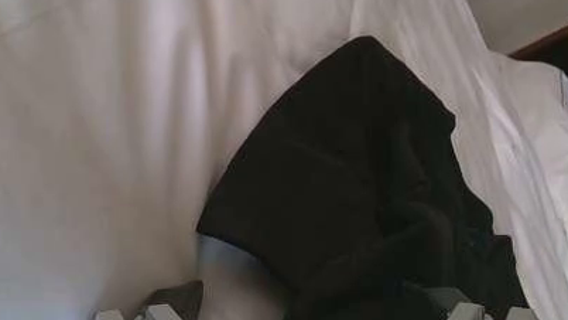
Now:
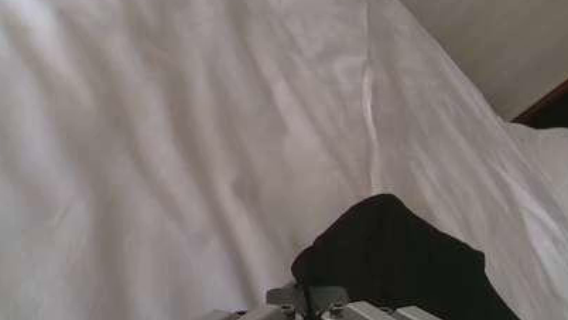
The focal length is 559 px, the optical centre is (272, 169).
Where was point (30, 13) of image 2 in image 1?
out of view
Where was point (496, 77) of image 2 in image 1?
[487, 16]
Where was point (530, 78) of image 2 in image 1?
[520, 24]
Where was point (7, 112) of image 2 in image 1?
out of view
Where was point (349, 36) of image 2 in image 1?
out of view
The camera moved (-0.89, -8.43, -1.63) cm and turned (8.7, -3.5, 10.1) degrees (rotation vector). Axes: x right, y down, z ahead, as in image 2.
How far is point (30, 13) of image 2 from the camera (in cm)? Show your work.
Same point in image 1: out of view, so can't triangulate
Estimated depth ~ 30.8 cm
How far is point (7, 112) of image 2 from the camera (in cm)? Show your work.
Same point in image 1: out of view, so can't triangulate
Estimated depth ~ 23.6 cm
